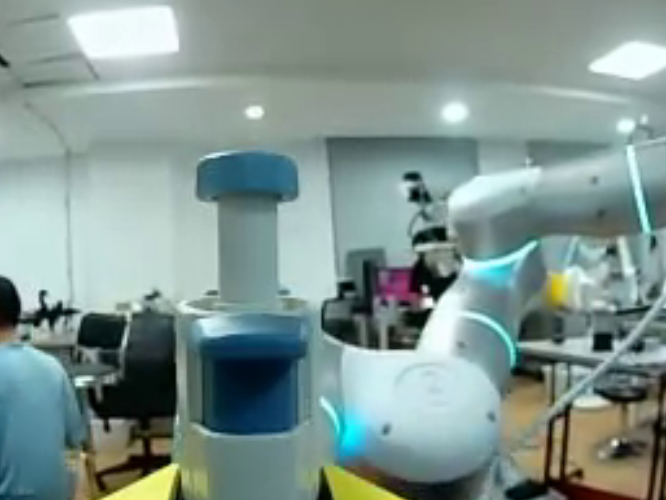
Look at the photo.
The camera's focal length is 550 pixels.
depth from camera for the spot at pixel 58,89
348 cm.
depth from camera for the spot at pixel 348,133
551 cm.
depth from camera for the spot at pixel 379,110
477 cm.
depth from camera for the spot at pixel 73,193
490 cm.
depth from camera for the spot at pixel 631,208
56 cm.
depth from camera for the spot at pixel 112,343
248 cm.
